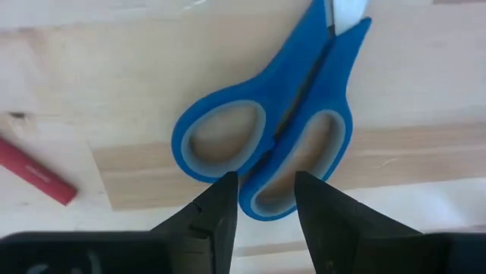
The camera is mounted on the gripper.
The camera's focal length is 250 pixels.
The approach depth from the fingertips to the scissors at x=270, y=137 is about 1.1cm.
